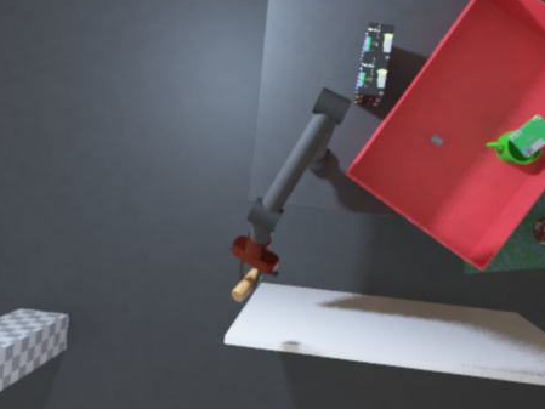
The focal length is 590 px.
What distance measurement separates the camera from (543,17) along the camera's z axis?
1455 mm

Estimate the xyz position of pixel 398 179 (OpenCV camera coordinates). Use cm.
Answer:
(34.2, -7.0, 160.9)

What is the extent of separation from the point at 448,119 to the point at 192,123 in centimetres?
110.9

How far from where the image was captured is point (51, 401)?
2466 millimetres

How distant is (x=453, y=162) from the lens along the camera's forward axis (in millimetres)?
1593

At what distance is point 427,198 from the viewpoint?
5.262 ft

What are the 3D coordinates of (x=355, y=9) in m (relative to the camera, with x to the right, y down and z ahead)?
(0.226, -0.534, 1.604)

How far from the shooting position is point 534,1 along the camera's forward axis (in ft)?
4.626

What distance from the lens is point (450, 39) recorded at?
62.20 inches

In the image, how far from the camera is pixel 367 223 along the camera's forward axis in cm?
231.0

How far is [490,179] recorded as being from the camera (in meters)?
1.586

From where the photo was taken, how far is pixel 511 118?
1.574 meters

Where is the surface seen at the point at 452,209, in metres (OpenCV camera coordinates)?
(0.482, 0.012, 1.599)
